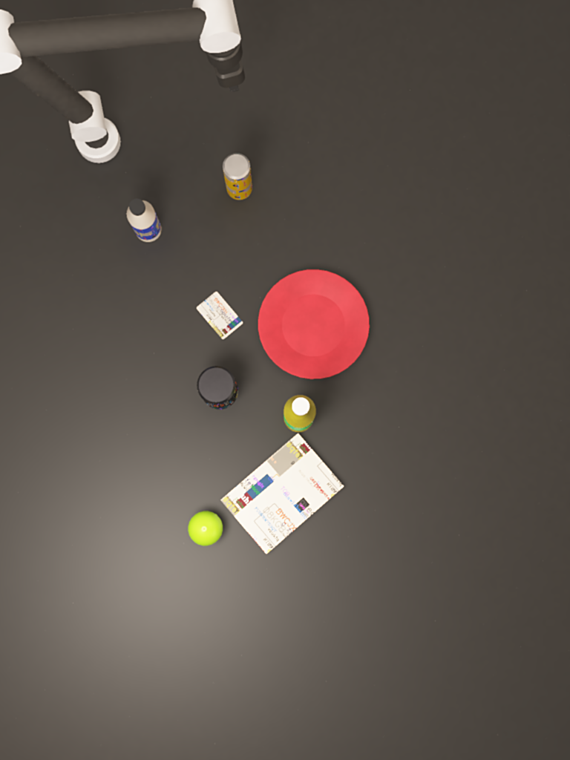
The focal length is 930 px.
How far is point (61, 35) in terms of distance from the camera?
1486 millimetres

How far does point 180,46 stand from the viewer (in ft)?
6.484

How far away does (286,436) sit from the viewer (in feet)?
6.146

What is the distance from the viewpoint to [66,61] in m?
1.972

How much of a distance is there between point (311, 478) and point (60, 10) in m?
1.126

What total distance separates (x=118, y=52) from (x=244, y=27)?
0.273 metres

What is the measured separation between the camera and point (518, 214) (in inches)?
76.06

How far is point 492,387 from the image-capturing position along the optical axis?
1887 millimetres

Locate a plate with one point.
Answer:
(313, 323)

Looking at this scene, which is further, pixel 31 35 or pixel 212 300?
pixel 212 300

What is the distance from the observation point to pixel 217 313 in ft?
6.245

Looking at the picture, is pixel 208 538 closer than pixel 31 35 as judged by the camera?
No

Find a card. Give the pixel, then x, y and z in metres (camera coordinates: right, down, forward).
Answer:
(219,315), at (-0.134, -0.131, 1.903)

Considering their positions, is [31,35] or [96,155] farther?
[96,155]

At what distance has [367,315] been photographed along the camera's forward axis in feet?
6.181

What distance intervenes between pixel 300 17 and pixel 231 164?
42.1 cm

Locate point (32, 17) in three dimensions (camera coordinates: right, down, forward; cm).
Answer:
(-53.8, -77.2, 198.4)

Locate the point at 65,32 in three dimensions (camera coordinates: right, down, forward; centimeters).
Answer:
(-35.0, -55.4, 148.6)

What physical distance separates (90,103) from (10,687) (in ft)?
3.740
